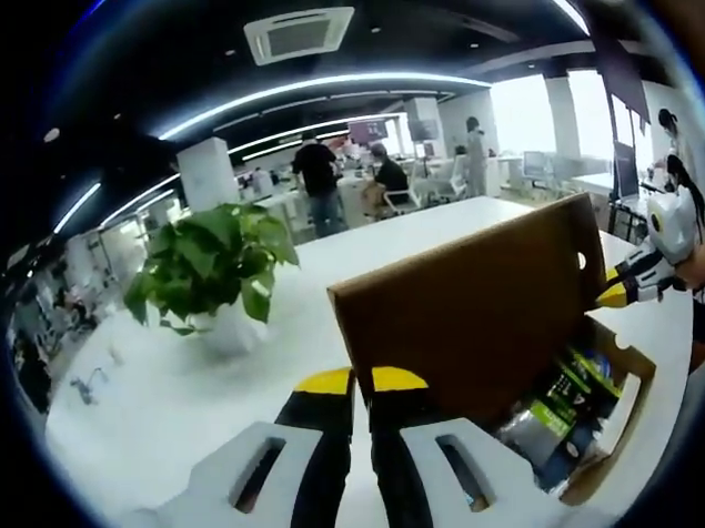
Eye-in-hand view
Q1. Depth-wise, pixel column 248, row 91 or pixel column 521, row 212: which comes first?
A1. pixel column 521, row 212

Q2. I need to know if pixel column 271, row 161 is closer than 3.4 m to the camera. Return a boolean.
A2. False

Q3. Along the viewing direction, how far away is pixel column 462, row 164? Use m.
A3. 2.80

Q4. What's the as-the-crow-flies distance from pixel column 462, row 164 to pixel column 391, row 118? Use m.
A4. 3.50

Q5. What distance is pixel column 391, row 118 from the camera at? Use m.
A5. 5.25

Q6. Determine whether pixel column 244, row 367 or pixel column 398, row 144 is closer to the camera.
A6. pixel column 244, row 367

